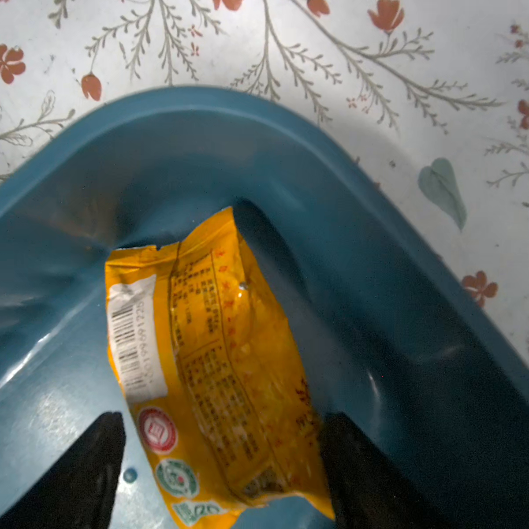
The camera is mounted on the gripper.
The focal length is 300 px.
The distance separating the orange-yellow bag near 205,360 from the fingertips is 1 inch.
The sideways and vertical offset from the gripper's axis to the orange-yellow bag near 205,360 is 0.7 cm left and 2.1 cm up.
